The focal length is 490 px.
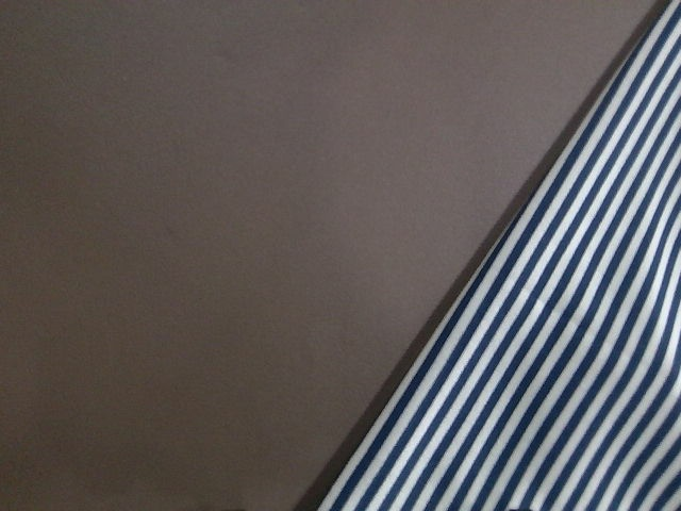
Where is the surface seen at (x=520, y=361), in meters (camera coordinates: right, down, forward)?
(0.061, 0.035, 0.168)

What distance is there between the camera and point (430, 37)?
0.183m

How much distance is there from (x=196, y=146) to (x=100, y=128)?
0.110 ft

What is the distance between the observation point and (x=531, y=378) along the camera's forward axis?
167 mm

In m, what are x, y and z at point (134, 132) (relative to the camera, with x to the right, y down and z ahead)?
(-0.072, -0.044, 0.172)

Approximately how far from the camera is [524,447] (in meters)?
0.165

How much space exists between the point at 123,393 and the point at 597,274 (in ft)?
0.543

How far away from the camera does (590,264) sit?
6.85 inches

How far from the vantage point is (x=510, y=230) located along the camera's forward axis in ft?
0.573

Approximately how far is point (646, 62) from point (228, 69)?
15.6cm

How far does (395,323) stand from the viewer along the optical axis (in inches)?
6.65

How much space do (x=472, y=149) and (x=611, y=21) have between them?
77mm

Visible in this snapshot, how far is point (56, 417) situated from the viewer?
159mm

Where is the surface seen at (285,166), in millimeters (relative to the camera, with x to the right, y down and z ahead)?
(-19, -32, 174)

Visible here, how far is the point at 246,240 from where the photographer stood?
0.170 metres

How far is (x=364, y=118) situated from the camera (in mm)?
178

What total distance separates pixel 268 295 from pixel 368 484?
0.229 ft

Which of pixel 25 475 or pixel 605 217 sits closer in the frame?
pixel 25 475

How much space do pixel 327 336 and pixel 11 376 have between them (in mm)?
103
